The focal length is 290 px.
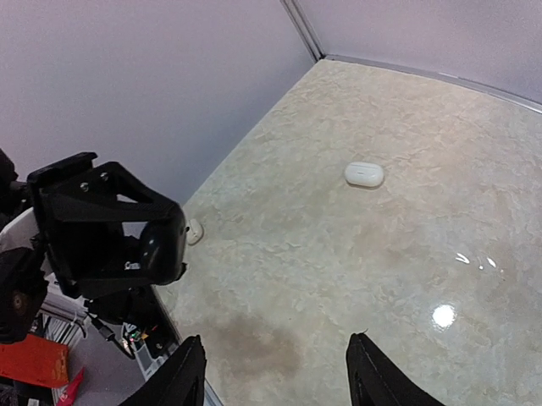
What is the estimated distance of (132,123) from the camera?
1.841ft

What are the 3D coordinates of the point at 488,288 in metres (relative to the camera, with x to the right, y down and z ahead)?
(0.269, 0.108, 0.279)

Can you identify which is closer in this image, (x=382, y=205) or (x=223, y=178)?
(x=382, y=205)

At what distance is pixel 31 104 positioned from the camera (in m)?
0.405

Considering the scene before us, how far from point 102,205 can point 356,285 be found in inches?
13.06

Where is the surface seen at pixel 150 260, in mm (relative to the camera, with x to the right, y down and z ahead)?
(-67, 33, 147)

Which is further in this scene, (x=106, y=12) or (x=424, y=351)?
(x=106, y=12)

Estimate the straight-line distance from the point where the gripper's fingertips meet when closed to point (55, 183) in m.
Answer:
0.172

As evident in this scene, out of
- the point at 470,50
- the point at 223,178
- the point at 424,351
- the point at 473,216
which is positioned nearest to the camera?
the point at 424,351

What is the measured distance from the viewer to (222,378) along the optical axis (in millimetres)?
392

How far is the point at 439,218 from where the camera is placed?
1.181 ft

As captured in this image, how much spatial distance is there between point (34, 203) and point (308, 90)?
640mm

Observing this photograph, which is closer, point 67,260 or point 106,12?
point 67,260

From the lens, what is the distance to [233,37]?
1.999ft

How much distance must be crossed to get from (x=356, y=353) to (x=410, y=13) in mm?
599

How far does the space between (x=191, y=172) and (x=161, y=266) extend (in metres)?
0.580

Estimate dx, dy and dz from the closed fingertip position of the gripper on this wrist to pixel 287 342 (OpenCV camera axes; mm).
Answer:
(20, 148, 286)

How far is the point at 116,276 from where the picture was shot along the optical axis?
0.170 meters

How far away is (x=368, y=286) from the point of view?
0.367m

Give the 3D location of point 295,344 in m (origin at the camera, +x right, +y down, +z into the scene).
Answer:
(0.033, 0.200, 0.371)

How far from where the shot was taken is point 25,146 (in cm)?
42.9

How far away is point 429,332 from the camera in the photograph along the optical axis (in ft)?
0.961

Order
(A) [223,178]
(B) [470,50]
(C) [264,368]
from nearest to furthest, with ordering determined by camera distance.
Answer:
(C) [264,368] < (B) [470,50] < (A) [223,178]

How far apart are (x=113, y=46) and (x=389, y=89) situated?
1.879 feet

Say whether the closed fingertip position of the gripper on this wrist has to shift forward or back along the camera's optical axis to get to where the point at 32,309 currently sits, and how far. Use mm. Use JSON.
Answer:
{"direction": "forward", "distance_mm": 31}

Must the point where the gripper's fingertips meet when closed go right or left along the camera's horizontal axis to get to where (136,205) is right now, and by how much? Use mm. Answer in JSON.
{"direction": "left", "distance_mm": 81}

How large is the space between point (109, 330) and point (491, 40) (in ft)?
2.703
